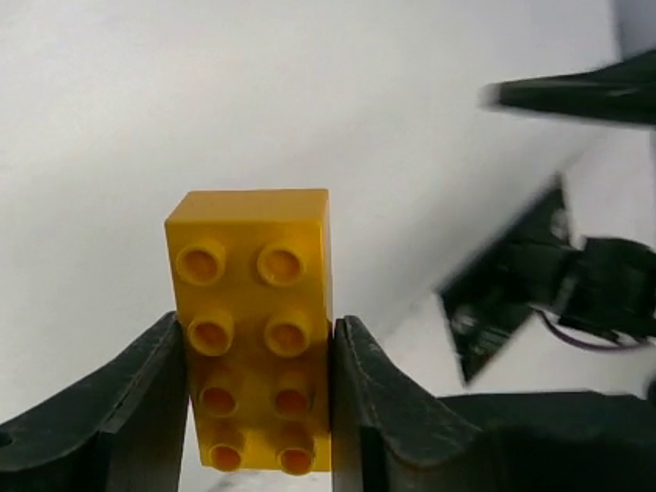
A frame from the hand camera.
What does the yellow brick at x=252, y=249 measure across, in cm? Around 3.0 centimeters across.
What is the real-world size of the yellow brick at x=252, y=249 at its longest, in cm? Roughly 6.3 centimeters at its longest.
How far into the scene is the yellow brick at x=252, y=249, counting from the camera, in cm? Depth: 12.0 centimeters.
